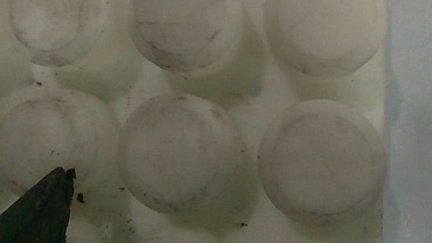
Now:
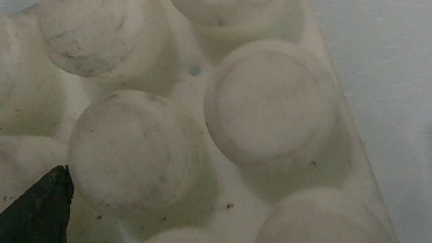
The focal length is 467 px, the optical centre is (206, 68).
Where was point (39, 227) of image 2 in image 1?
on the gripper
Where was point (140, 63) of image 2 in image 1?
moved
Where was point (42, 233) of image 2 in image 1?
on the gripper
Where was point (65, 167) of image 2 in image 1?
on the gripper
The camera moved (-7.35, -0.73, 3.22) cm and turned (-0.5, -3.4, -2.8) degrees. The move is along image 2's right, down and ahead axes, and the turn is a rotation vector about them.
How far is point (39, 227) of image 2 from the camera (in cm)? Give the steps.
In image 1: it moves with the camera, so can't triangulate
Depth ≈ 8.4 cm
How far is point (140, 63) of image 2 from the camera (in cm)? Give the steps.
In image 1: it moved, so can't triangulate
Depth ≈ 10.2 cm
